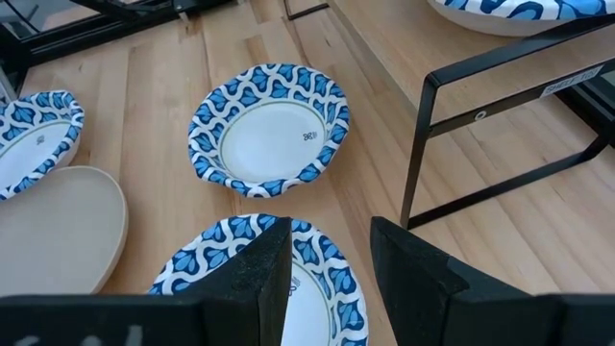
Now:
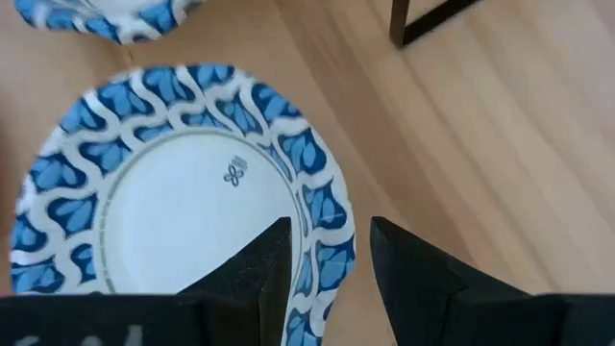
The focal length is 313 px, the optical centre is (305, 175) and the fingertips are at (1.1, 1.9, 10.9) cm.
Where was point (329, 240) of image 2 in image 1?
[352, 337]
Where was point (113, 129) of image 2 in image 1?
[227, 243]
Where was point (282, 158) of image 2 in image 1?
[327, 282]
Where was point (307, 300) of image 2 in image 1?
out of view
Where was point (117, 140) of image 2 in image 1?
[225, 250]
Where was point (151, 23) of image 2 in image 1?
[267, 190]
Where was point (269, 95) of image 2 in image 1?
[329, 244]
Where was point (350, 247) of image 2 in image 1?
[364, 343]
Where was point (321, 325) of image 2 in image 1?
out of view
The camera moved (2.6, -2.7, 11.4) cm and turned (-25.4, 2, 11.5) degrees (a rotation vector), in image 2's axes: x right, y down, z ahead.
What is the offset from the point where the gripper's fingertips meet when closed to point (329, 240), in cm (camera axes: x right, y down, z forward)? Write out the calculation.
In image 1: (352, 337)
Lens distortion: small
With the camera's turn undone = (352, 337) rotated by (25.4, -2, -11.5) degrees = (351, 176)
Shift in y = 176 - 240 = -64 px
Pixels from centre = 176 - 175 = 1 px
Depth = (focal length · move down - pixels from centre · move ahead) / shift = (313 · (-2.7) - 1 · 11.4) / (-64) = (-845.1 - 11.4) / (-64) = -856.5 / (-64) = 13.4 cm
Right of the camera = (x - centre x) · depth / focal length = (329 - 305) · 13.4 / 313 = 1.0 cm
Down from the camera = (y - centre y) · depth / focal length = (240 - 175) · 13.4 / 313 = 2.8 cm
Offset = (right, down, depth) - fingertips = (1.0, 2.8, 13.4) - (1.1, 1.9, 10.9) = (-0.1, 0.9, 2.5) cm
Between the fingers? no
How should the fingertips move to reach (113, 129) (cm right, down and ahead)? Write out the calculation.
In image 1: (227, 243)
Lens distortion: small
With the camera's turn undone = (227, 243) rotated by (25.4, -2, -11.5) degrees = (217, 118)
Shift in x = 217 - 113 = 104 px
Pixels from centre = 217 - 305 = -88 px
Depth = (focal length · move right - pixels from centre · move ahead) / shift = (313 · 2.6 - (-88) · 11.4) / 104 = (813.8 - (-1003.2)) / 104 = 1817 / 104 = 17.5 cm
Right of the camera = (x - centre x) · depth / focal length = (113 - 305) · 17.5 / 313 = -10.7 cm
Down from the camera = (y - centre y) · depth / focal length = (129 - 175) · 17.5 / 313 = -2.6 cm
Offset = (right, down, depth) - fingertips = (-10.7, -2.6, 17.5) - (1.1, 1.9, 10.9) = (-11.8, -4.5, 6.6) cm
Between the fingers? no
